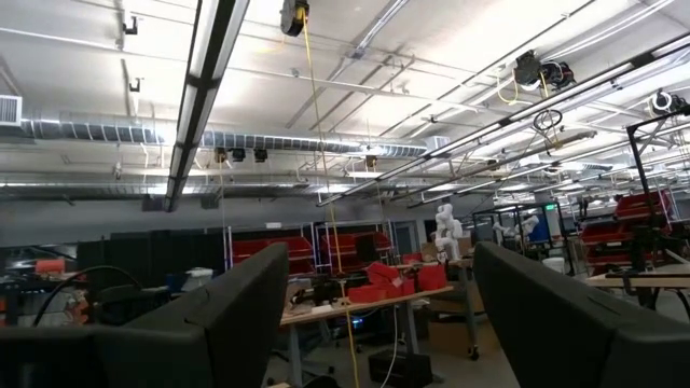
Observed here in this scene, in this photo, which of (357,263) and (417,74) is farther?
(357,263)

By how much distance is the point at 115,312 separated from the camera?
628mm

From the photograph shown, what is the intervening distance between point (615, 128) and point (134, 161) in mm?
6433

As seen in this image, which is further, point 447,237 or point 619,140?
point 619,140

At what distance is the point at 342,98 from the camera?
3985mm

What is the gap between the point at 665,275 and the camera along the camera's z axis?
1842 mm

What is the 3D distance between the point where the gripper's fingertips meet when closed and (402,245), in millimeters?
5543

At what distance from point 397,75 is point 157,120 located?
254.6 centimetres

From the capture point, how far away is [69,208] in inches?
173.41

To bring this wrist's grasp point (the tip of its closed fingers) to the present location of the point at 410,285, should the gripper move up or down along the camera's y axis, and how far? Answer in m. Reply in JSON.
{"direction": "down", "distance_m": 0.735}

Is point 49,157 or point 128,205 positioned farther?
point 128,205

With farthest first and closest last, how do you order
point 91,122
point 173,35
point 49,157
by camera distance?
point 49,157, point 91,122, point 173,35

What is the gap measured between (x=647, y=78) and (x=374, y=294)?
3879 mm

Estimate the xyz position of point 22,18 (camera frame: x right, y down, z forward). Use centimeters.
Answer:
(-233.1, -127.0, 249.5)

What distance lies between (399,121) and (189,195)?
3.126m

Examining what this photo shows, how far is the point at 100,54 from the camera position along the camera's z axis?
2886 mm

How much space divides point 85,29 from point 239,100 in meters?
1.422

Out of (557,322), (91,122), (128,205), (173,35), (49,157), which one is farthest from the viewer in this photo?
(128,205)

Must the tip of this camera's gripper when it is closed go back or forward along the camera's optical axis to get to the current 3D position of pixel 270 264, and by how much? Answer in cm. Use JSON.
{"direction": "back", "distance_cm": 2.2}

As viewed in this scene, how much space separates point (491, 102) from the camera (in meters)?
4.399

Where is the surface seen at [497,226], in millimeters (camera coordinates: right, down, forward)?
(2271, 471, 5227)

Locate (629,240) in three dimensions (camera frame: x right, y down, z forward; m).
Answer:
(1.978, 0.318, 2.417)

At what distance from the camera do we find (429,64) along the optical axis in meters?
3.514

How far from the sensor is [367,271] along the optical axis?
303.1 cm

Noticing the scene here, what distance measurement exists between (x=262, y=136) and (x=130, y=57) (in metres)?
1.527

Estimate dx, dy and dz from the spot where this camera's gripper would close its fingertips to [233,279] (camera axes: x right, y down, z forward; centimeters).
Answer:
(-3.5, 0.0, -3.2)

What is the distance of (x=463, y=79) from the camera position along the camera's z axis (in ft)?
12.589
